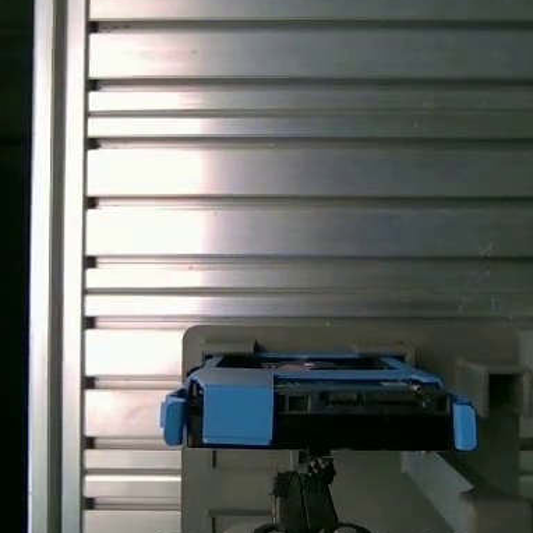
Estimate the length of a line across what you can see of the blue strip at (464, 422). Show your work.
Actual span ≈ 1.6 cm
Opposite edges: (463, 403), (466, 449)
Apparent span = √((466 − 463)² + (449 − 403)²) = 46 px
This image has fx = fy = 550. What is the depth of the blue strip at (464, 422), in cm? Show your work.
Distance = focal length × actual span ÷ apparent span = 550 × 1.6 ÷ 46 = 19.1 cm
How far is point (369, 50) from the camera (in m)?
0.366
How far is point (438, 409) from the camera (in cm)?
20.7
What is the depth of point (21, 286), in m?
1.186
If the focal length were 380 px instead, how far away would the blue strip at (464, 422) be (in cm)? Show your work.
Distance = focal length × actual span ÷ apparent span = 380 × 1.6 ÷ 46 = 13.2 cm
